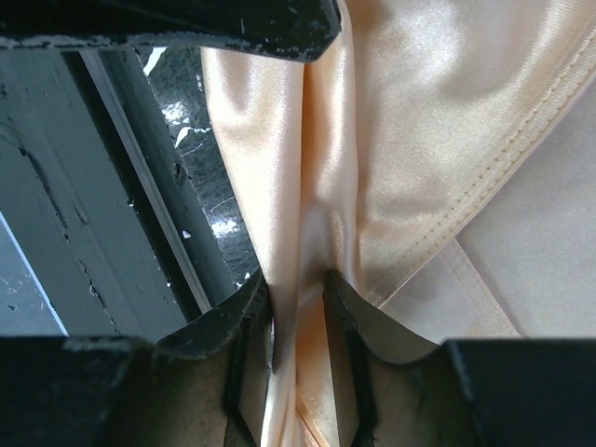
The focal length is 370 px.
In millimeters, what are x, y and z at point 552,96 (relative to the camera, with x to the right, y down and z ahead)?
(72, -37, 103)

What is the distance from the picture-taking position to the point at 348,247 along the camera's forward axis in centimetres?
13.0

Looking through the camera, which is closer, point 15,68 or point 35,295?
point 15,68

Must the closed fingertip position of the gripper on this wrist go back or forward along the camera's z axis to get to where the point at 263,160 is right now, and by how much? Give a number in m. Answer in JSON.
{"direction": "back", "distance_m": 0.034}

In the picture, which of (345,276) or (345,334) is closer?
(345,334)

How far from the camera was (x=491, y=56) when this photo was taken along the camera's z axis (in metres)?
0.10

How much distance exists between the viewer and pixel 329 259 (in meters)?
0.13

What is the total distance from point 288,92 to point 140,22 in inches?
1.97

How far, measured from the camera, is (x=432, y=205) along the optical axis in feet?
0.40

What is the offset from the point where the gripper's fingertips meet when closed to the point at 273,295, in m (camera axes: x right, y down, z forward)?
(-0.008, 0.004, -0.024)

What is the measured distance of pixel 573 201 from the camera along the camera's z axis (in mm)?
115

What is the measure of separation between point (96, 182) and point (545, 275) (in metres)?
0.22

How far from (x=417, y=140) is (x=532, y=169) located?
0.04m

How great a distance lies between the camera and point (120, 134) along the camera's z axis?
0.621ft

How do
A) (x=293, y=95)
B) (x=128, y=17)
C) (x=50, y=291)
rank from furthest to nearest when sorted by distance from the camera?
(x=50, y=291) > (x=293, y=95) > (x=128, y=17)

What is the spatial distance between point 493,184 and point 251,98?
0.263 feet

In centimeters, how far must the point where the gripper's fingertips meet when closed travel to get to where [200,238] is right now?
6.9

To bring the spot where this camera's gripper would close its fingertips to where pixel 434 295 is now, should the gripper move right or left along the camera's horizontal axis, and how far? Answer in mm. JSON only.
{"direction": "right", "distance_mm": 54}

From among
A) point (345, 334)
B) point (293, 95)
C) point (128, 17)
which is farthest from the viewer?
point (293, 95)

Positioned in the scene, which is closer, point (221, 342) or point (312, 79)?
point (221, 342)

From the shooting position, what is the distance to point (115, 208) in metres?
0.20

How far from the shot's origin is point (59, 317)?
25.9 centimetres

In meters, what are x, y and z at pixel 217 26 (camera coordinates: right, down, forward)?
(-0.016, -0.038, 0.069)

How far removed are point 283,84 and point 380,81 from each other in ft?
0.11

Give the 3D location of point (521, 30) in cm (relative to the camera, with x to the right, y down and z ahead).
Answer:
(6.0, -5.4, 9.9)

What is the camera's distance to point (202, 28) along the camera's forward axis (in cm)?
6.8
